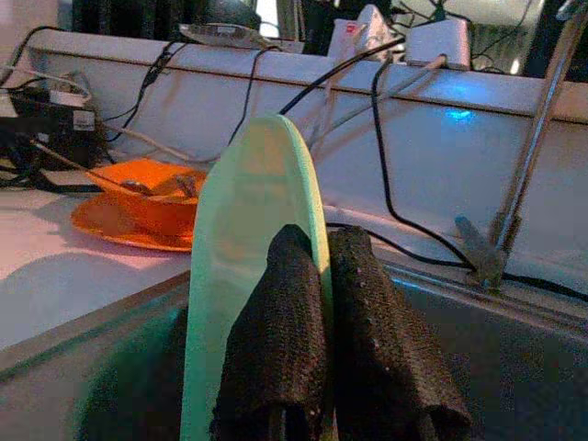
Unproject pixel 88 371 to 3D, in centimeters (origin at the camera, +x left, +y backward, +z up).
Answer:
(12.3, -21.6, -9.4)

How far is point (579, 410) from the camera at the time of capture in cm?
35.0

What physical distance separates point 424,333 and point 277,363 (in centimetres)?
2.6

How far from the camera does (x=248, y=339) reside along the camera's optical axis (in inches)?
2.45

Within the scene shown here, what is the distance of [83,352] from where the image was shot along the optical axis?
22.7 centimetres

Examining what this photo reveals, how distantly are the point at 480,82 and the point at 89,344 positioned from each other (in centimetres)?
45.2

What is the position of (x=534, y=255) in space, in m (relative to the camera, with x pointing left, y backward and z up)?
(-0.293, -0.441, -0.051)

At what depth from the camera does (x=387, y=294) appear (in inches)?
2.67

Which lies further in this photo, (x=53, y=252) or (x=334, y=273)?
(x=53, y=252)

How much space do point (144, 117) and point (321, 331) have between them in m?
0.68

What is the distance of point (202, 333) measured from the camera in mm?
214

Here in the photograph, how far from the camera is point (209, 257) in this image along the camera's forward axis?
0.726 feet

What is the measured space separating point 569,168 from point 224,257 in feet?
1.32

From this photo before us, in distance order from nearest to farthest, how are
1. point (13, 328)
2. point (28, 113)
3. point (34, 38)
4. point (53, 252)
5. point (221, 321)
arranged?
point (221, 321) < point (13, 328) < point (53, 252) < point (28, 113) < point (34, 38)

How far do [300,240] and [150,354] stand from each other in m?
0.23

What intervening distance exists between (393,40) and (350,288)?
0.48 metres

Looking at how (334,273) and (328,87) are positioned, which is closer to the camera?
(334,273)

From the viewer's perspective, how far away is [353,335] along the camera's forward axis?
2.50 inches

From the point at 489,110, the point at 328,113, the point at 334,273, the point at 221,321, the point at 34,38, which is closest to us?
the point at 334,273

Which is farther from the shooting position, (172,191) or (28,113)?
(28,113)

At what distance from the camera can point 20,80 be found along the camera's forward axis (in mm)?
674

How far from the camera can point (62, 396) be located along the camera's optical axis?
7.66 inches

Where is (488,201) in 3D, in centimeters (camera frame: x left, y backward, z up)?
(-23.4, -43.8, 1.5)
